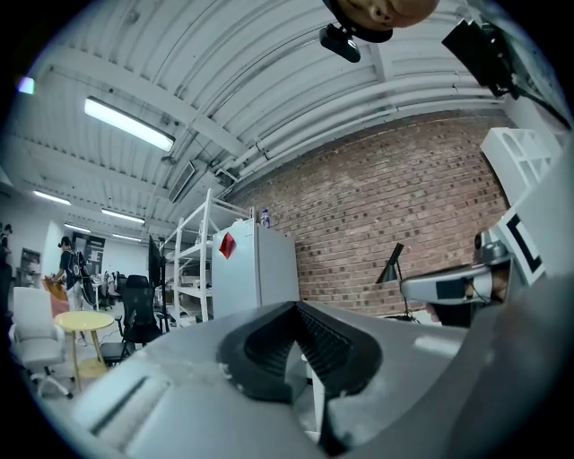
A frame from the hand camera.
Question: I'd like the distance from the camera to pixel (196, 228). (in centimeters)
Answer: 167.6 cm

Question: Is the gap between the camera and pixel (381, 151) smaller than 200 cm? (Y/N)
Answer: Y

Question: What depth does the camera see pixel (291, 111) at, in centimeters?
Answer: 124.0 cm

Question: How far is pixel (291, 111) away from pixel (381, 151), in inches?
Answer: 42.2 in

